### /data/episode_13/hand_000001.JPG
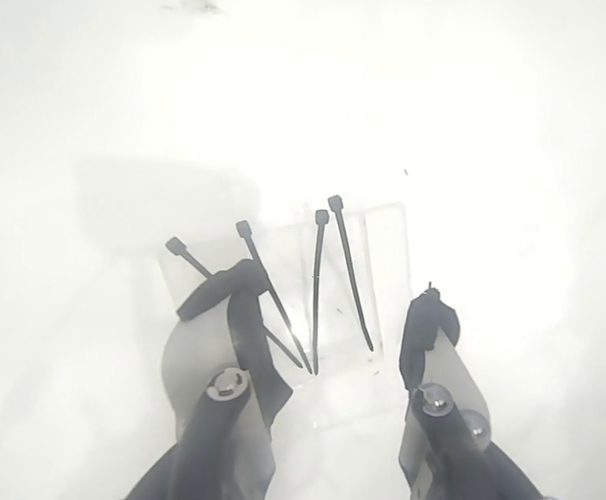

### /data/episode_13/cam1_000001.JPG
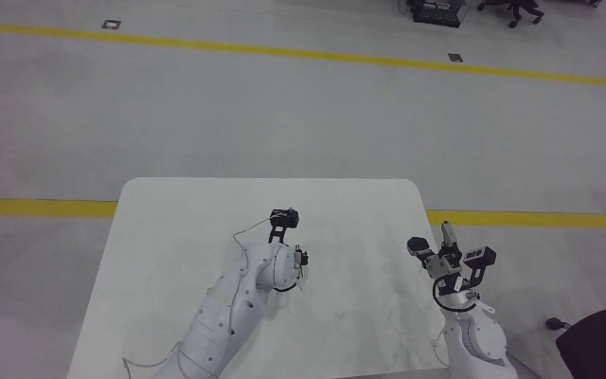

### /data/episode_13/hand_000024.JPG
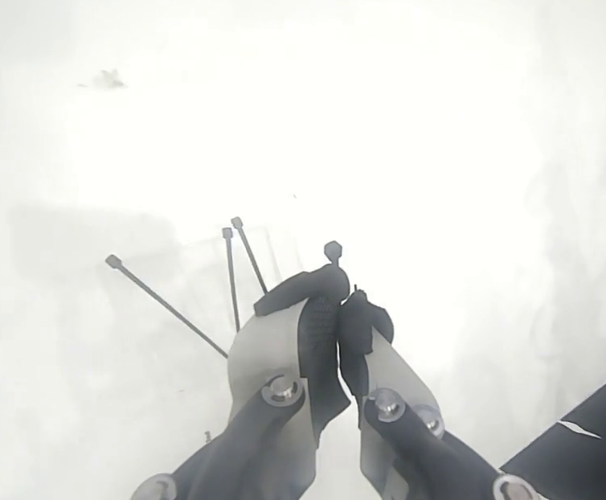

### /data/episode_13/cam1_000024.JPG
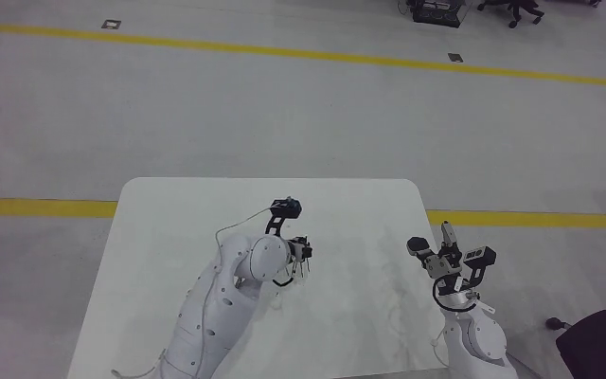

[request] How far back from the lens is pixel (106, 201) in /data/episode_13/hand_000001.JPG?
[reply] about 6.5 inches
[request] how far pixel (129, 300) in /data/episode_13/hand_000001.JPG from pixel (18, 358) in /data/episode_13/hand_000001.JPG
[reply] about 2.1 inches
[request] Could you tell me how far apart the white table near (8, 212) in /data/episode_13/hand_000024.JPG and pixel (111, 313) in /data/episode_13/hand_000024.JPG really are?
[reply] about 2.5 inches
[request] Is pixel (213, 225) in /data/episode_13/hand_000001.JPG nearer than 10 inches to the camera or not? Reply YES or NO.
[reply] YES
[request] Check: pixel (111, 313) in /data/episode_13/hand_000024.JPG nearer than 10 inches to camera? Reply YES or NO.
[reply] YES
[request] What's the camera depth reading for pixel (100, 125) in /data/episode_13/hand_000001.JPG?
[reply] about 6.4 inches
